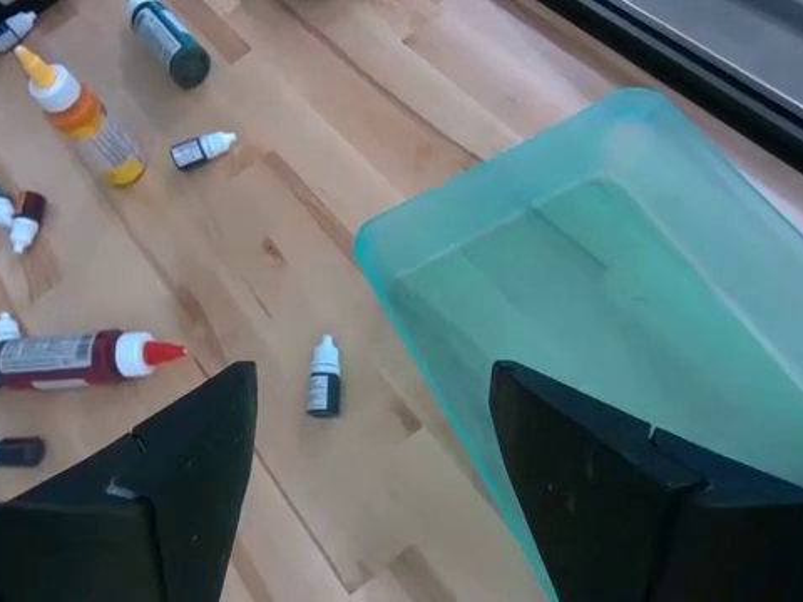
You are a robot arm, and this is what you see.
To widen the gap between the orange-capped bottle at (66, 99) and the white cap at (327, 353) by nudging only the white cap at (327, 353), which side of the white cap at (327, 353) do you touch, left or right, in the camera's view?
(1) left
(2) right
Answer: 1
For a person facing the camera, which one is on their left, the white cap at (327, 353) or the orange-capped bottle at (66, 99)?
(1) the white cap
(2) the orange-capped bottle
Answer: 1
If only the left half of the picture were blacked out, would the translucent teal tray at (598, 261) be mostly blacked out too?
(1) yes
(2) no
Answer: 2
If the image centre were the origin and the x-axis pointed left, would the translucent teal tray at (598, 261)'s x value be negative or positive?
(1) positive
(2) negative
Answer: 2
